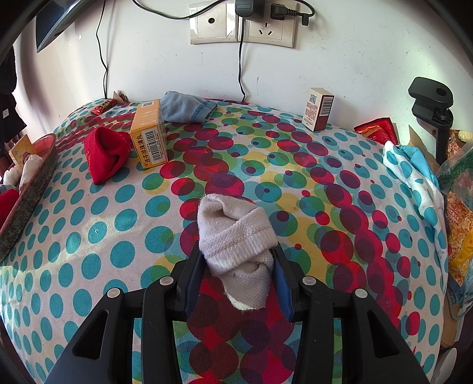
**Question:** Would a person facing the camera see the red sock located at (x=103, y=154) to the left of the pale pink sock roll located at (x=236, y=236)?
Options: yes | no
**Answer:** no

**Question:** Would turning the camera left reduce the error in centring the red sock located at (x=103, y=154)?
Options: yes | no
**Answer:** yes

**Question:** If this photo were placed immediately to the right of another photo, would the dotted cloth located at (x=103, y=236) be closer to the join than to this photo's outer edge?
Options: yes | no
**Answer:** yes

